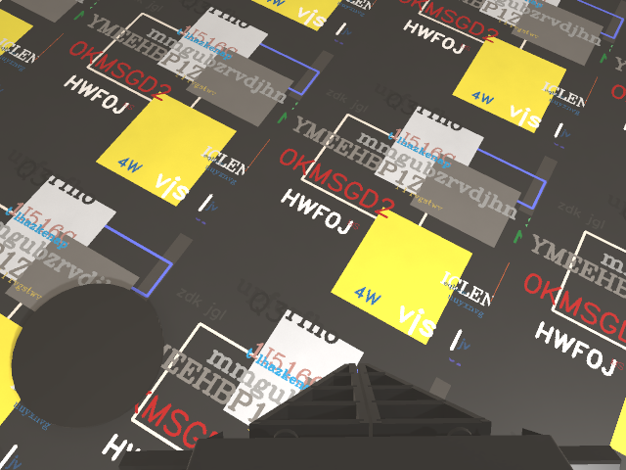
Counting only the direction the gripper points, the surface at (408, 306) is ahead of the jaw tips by 25.5 cm.
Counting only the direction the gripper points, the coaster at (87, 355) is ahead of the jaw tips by 22.1 cm.
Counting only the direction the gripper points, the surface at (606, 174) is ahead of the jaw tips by 33.6 cm.
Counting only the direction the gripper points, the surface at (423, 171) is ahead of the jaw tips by 33.1 cm.
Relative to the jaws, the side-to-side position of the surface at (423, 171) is 7.3 cm to the right.
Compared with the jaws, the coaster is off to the left.
